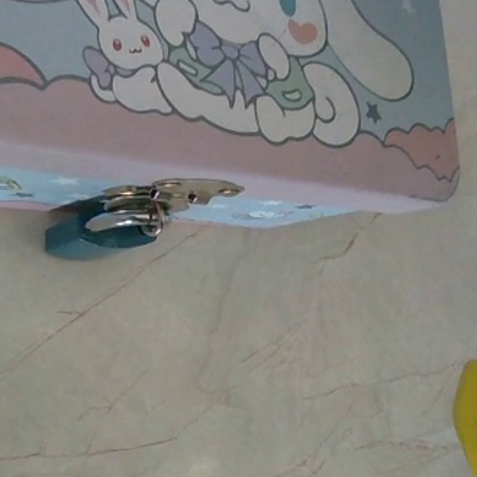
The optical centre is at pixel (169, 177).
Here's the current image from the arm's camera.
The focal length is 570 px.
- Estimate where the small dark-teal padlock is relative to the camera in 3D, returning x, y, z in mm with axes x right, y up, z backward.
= (-19, -15, -147)
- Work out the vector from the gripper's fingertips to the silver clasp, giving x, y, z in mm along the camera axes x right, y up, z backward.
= (2, 31, -39)
